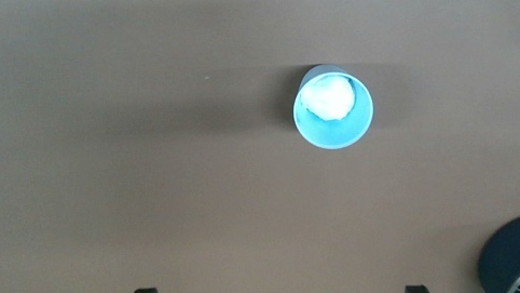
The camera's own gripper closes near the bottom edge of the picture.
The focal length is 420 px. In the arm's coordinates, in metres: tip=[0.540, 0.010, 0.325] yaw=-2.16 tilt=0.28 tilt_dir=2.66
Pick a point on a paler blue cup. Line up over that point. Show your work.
Paler blue cup: pixel (341, 133)
Going straight down, the gripper lands at: (289, 81)
Error right in the picture ≈ 0.055 m
Error up in the picture ≈ -0.048 m
Picture right, in the arm's axes = (cos(yaw), sin(yaw)) = (cos(-2.16), sin(-2.16)) = (-0.556, -0.831)
Picture up, in the arm's axes = (-sin(yaw), cos(yaw)) = (0.831, -0.556)
Move = error right * picture right + error up * picture up = 0.055 * (-0.556, -0.831) + (-0.048) * (0.831, -0.556) = (-0.070, -0.019) m
Goal = tip + move = (0.540, 0.010) + (-0.070, -0.019) = (0.470, -0.009) m
Distance to move = sqrt((-0.070)^2 + (-0.019)^2) = 0.073 m
Lined up before the move (within 0.02 m)? 0.073 >= 0.02, so no
